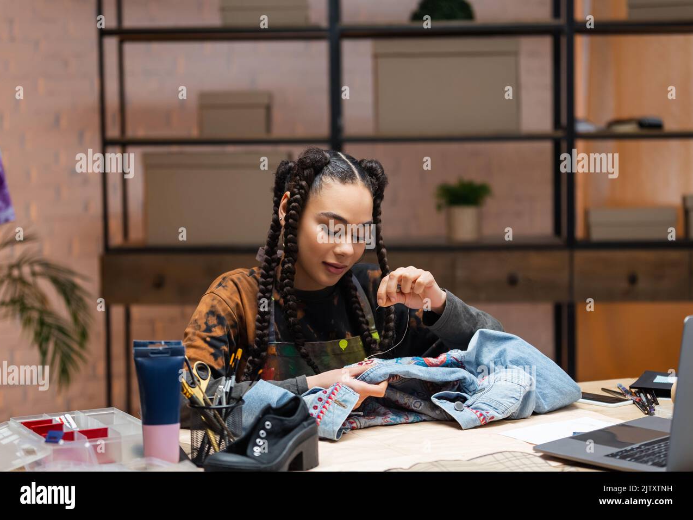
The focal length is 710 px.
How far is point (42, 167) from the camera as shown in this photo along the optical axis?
349cm

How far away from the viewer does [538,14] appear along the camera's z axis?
148 inches

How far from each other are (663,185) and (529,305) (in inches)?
35.4

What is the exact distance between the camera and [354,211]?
1490mm

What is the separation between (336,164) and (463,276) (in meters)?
1.64

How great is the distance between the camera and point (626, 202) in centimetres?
365

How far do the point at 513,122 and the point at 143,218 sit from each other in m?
1.74

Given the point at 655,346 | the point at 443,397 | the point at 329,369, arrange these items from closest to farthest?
1. the point at 443,397
2. the point at 329,369
3. the point at 655,346

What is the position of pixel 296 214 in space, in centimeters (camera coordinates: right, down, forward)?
(-11, -10, 152)

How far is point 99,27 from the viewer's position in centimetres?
305

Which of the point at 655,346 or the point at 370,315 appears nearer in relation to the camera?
the point at 370,315

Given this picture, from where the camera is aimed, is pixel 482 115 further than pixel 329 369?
Yes

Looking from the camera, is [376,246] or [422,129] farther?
[422,129]

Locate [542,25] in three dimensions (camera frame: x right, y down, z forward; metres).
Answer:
(0.85, -1.02, 3.11)

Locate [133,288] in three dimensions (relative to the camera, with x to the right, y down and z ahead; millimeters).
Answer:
(-929, 122, 3115)

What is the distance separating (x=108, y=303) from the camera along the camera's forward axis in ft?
10.2

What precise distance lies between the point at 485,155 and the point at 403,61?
0.86 meters

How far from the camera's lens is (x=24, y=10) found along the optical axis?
11.3 ft

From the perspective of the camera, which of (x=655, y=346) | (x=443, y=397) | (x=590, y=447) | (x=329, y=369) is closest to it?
(x=590, y=447)

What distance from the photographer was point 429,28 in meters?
3.06

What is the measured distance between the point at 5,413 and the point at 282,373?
246 cm

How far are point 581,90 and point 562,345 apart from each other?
140cm

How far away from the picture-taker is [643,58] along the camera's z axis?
361 centimetres
